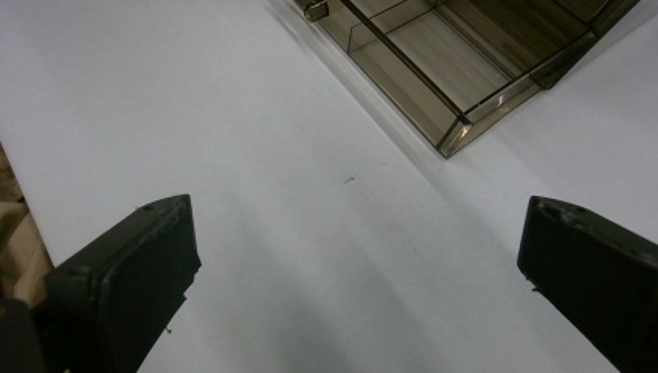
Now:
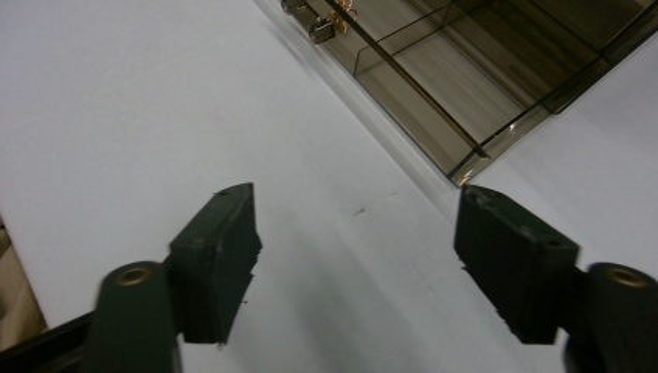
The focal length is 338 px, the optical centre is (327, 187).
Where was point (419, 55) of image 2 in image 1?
[413, 33]
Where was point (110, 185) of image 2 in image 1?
[115, 154]
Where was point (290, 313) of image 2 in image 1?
[281, 271]
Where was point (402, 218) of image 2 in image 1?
[391, 186]
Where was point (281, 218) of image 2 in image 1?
[274, 185]
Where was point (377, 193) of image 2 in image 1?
[367, 163]
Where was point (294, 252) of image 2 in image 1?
[285, 216]
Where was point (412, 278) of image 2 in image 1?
[398, 242]
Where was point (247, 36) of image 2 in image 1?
[246, 16]
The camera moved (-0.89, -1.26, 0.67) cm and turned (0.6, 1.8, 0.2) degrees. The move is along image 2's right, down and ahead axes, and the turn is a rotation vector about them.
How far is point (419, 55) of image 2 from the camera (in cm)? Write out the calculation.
Same point in image 1: (413, 33)
Lens distortion: small
With the camera's turn undone = (413, 33) rotated by (-0.6, -1.8, -0.2) degrees = (401, 38)
Disparity in x = 401 - 419 = -18 px
Pixels from centre = 401 - 327 = 74 px
Depth = (focal length × move right - pixels from centre × move ahead) / disparity = (338 × (-0.89) - 74 × 0.67) / (-18) = (-300.82 - 49.58) / (-18) = -350.4 / (-18) = 19.5 cm
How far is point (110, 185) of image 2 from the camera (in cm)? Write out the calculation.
Same point in image 1: (115, 154)
Lens distortion: small
With the camera's turn undone = (115, 154) rotated by (-0.6, -1.8, -0.2) degrees = (100, 158)
Disparity in y = 158 - 185 = -27 px
Pixels from centre = 158 - 187 = -29 px
Depth = (focal length × move down - pixels from centre × move ahead) / disparity = (338 × (-1.26) - (-29) × 0.67) / (-27) = (-425.88 - (-19.43)) / (-27) = -406.45 / (-27) = 15.1 cm
